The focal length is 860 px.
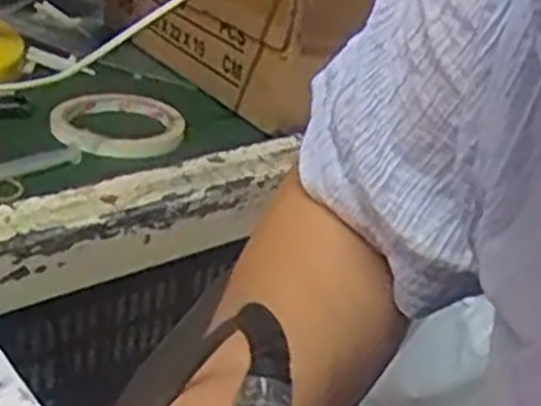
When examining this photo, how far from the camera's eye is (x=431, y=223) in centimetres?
35.2

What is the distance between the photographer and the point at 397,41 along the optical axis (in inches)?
13.56

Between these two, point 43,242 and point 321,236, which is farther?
point 43,242

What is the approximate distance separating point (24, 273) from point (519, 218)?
0.304 metres

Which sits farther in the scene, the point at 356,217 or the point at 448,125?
the point at 356,217

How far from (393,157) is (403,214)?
0.023 metres

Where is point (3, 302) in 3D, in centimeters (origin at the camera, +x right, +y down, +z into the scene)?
(-15.4, 5.7, 48.2)

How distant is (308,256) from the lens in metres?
0.385

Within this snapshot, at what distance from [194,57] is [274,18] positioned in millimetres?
129

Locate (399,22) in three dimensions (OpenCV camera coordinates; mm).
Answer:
(50, -70, 342)

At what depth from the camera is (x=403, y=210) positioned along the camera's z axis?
1.155 ft

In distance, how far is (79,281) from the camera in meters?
0.515

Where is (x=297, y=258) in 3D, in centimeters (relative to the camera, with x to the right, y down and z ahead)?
(1.2, 2.5, 38.6)

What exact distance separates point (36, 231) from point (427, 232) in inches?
9.36

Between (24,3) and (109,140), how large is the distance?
0.260 m

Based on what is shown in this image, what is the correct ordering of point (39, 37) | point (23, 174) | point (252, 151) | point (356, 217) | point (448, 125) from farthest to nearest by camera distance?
point (39, 37), point (252, 151), point (23, 174), point (356, 217), point (448, 125)

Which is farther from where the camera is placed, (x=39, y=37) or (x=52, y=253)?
(x=39, y=37)

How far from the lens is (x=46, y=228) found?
1.598 ft

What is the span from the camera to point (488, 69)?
0.872 feet

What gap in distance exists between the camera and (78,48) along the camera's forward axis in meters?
0.799

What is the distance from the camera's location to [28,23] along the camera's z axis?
782mm

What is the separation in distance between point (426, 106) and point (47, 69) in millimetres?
492

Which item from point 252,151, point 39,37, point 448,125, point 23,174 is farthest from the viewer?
point 39,37
